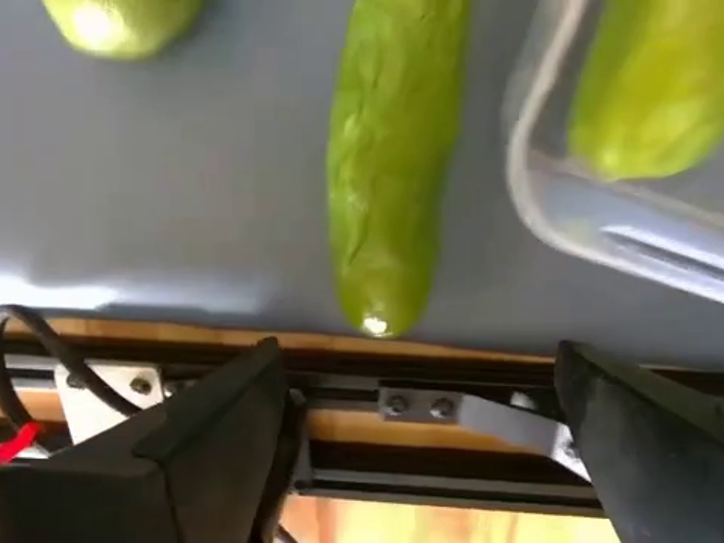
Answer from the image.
- Move the end effector until it points at the cucumber at (677, 53) — how far in each direction, sideways and vertical, in cm?
- Right by 8.0 cm; up by 6.9 cm.
- After a 3 cm push forward along its pointing axis, is the end effector still shy of the cucumber at (677, 53)?
- Yes.
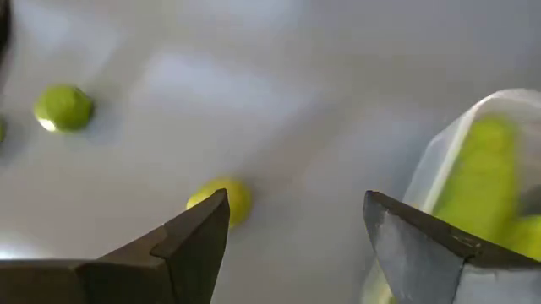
- Move the end effector until it points at the light-green lime at (62, 106) — how far in each direction, sideways and vertical, in cm?
- Left by 22.9 cm; up by 0.6 cm.
- After a 14 cm push forward along its pointing axis, is the end effector still shy of the light-green lime at (62, 106)?
- Yes.
